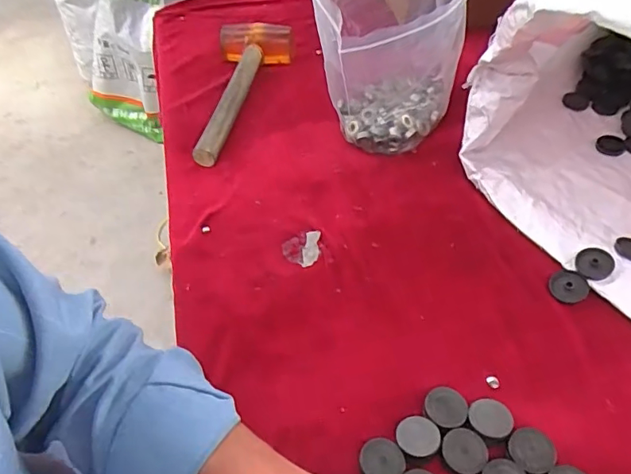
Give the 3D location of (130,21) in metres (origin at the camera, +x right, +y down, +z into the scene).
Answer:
(-0.632, -0.738, 1.739)

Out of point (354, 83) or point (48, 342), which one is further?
point (354, 83)

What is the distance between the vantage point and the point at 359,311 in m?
0.479

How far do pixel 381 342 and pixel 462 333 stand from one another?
0.240ft

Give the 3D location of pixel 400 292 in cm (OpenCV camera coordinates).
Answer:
(8.1, 5.3, 48.7)

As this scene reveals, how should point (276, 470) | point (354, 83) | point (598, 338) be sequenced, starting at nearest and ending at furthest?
point (276, 470), point (598, 338), point (354, 83)

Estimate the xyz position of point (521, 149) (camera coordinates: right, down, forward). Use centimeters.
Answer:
(25.5, -10.9, 62.9)

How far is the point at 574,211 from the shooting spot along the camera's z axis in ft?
1.781

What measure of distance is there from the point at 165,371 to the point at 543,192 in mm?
445

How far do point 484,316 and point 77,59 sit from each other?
6.860 feet

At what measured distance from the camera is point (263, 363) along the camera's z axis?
17.69 inches

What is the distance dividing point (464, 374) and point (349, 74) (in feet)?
1.051

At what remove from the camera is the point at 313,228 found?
55.2 cm

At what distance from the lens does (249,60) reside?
0.732 metres

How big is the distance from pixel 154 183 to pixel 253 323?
54.52 inches

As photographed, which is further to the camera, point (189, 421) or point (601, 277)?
point (601, 277)

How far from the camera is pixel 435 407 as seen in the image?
1.313ft

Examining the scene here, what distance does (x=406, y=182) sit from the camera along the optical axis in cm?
60.6

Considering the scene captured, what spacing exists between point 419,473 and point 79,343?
25.3 cm

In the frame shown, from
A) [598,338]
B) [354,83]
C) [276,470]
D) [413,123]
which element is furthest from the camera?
[413,123]

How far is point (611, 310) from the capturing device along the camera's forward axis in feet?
1.535

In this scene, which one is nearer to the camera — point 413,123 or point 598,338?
point 598,338

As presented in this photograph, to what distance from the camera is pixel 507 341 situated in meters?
0.450
